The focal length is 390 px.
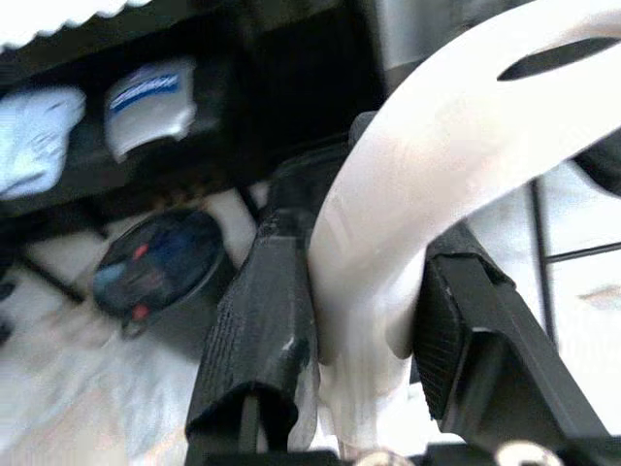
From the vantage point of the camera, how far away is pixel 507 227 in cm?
90.8

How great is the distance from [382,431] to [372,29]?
81.2 centimetres

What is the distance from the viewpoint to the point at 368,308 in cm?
6.6

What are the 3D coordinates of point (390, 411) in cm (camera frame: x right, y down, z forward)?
(1.7, 4.1, 8.4)

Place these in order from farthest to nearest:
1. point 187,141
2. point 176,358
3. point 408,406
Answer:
1. point 176,358
2. point 187,141
3. point 408,406

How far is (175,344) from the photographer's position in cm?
81.2

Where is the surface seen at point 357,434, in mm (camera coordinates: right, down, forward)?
(11, 49, 90)

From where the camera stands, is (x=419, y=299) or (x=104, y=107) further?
(x=104, y=107)

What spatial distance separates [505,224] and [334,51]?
57.6 centimetres

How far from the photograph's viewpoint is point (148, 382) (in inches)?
35.92

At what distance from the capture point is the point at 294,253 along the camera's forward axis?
0.067 meters

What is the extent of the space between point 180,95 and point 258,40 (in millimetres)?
277

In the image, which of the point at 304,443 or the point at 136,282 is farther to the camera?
the point at 136,282

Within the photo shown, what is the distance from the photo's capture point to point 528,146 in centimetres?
6.6

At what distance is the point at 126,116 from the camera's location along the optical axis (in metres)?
0.732

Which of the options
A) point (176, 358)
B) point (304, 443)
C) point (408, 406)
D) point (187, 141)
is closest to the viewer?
point (304, 443)

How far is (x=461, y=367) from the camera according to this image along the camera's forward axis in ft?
0.207

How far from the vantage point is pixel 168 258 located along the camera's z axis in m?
0.793

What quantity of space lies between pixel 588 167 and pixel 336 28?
612 millimetres

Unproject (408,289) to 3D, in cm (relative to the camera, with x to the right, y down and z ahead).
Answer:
(1.6, 1.1, 6.5)

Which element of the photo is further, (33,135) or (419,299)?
(33,135)

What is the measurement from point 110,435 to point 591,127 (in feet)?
3.438
